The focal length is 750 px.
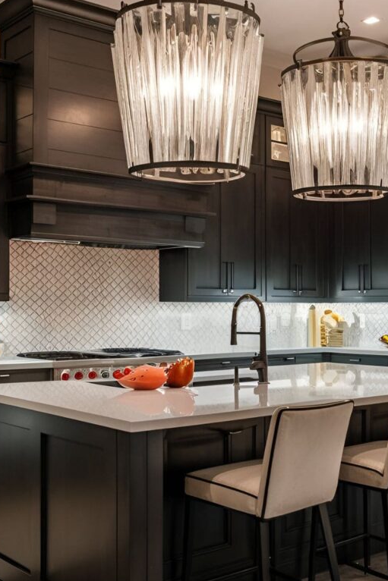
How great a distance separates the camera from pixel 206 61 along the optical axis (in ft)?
7.44

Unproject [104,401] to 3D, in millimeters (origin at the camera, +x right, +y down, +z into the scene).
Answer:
(-329, 409, 2785)

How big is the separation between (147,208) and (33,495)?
285 centimetres

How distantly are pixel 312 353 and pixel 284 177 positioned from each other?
1539mm

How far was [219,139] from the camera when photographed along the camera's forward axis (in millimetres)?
2327

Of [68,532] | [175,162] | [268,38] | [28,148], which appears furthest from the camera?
[268,38]

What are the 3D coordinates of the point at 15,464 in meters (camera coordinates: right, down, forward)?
(-0.72, 0.70, 3.06)

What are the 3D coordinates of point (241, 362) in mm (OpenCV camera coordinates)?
(369, 567, 5888)

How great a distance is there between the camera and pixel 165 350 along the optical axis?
572 cm

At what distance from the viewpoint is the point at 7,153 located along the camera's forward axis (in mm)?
5102

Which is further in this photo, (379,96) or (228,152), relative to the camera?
(379,96)

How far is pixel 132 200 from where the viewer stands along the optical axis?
5.34 m

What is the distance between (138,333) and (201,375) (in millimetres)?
1486

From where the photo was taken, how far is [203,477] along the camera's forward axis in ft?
9.15

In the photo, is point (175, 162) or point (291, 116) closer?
point (175, 162)

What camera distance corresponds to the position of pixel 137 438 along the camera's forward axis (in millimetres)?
2460

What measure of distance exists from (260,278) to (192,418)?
12.6 feet

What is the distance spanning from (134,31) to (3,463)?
71.8 inches

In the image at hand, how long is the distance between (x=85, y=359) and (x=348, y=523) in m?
2.05

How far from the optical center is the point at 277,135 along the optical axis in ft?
21.3

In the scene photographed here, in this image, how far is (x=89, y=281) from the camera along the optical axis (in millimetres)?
5687

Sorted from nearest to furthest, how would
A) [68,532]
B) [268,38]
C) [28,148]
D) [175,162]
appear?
[175,162] < [68,532] < [28,148] < [268,38]

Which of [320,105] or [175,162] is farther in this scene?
[320,105]
